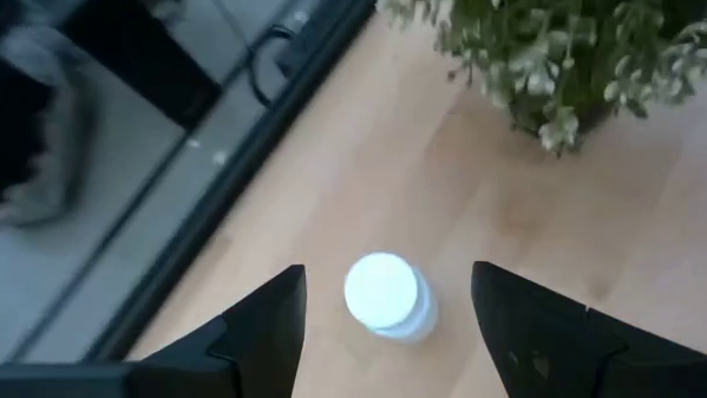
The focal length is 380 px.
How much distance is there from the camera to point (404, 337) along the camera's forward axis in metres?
0.20

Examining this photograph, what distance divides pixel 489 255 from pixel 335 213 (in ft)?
0.37

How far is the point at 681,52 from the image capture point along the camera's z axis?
11.7 centimetres

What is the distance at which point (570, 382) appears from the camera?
0.212 ft

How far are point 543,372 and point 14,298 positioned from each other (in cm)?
189.1

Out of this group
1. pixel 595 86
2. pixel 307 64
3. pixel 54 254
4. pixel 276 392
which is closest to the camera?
pixel 276 392

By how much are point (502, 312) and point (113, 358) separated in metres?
0.31

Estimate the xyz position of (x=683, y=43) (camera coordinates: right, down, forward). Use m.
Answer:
(0.101, -0.047, 0.117)

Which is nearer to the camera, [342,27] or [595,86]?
[595,86]

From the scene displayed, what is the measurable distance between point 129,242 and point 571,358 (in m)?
1.51

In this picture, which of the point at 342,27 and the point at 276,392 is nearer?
the point at 276,392

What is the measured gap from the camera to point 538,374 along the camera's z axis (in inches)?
2.91

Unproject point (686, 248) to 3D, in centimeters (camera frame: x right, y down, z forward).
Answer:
(18.5, 2.8, 21.0)

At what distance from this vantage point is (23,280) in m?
1.42

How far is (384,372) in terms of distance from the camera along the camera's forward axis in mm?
233

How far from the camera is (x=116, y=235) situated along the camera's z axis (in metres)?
1.36

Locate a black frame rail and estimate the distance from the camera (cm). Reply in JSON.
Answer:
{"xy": [237, 171], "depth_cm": 32.1}

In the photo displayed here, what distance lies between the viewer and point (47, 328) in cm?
128.5
